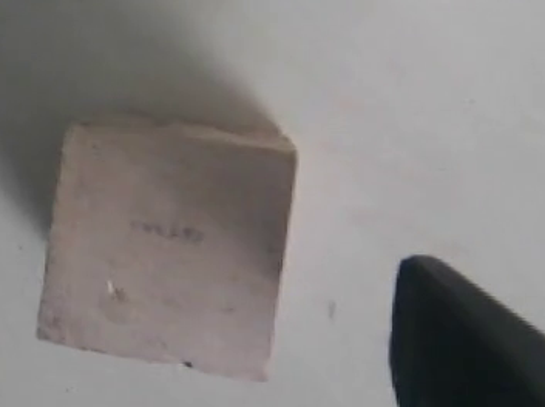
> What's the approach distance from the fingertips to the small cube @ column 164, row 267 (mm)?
Approx. 8mm.
